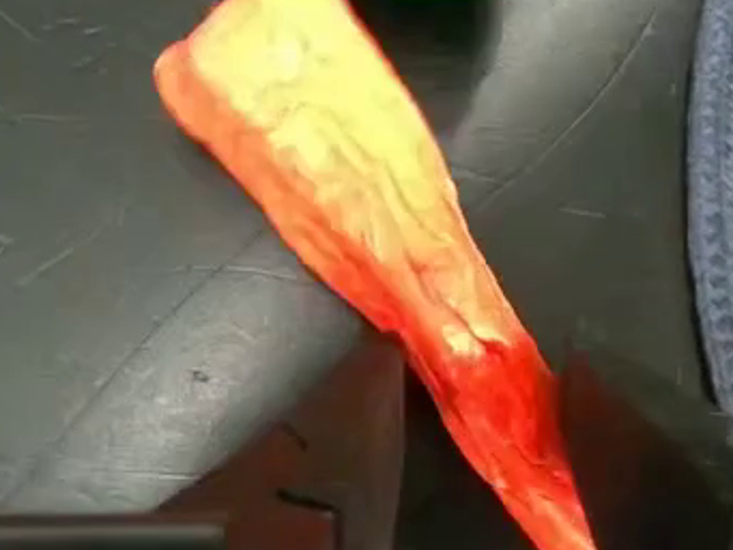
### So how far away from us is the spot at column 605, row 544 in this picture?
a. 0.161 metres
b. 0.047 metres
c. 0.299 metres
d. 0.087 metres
d

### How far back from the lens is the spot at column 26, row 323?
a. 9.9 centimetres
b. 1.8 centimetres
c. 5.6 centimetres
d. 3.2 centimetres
a

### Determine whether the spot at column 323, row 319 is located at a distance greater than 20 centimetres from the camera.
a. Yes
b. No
b

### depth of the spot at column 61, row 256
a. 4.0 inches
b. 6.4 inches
a

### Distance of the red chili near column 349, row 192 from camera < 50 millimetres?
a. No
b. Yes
a

